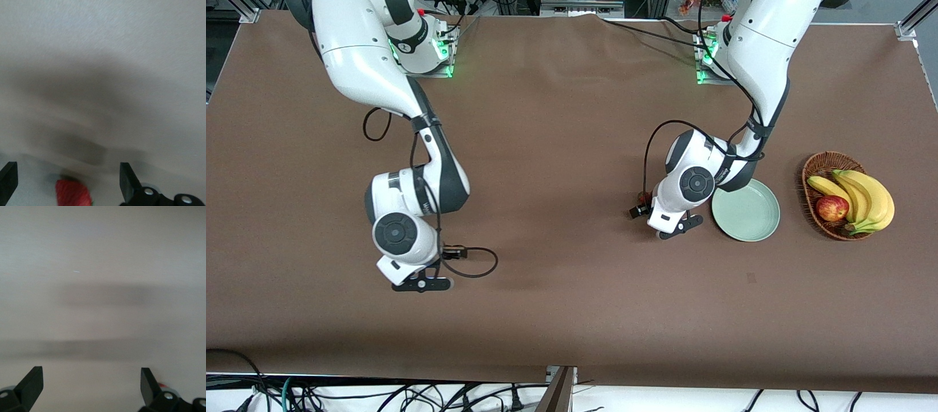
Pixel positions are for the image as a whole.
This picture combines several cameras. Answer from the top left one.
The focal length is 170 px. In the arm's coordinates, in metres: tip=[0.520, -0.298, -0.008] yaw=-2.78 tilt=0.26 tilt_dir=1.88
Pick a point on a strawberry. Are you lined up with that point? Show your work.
Strawberry: at (72, 193)
Where the gripper would land: (69, 166)
Error right in the image ~ 0.003 m
Error up in the image ~ -0.019 m
Image right, in the arm's axes = (cos(yaw), sin(yaw)) = (cos(-2.78), sin(-2.78)) = (-0.935, -0.354)
Image up, in the arm's axes = (-sin(yaw), cos(yaw)) = (0.354, -0.935)
Move = error right * image right + error up * image up = 0.003 * (-0.935, -0.354) + (-0.019) * (0.354, -0.935) = (-0.010, 0.017) m
Target = tip + move = (0.520, -0.298) + (-0.010, 0.017) = (0.510, -0.281) m
Length of the move = sqrt((-0.010)**2 + 0.017**2) = 0.01972 m
Lined up (within 0.02 m)? 0.01972 < 0.02, so yes
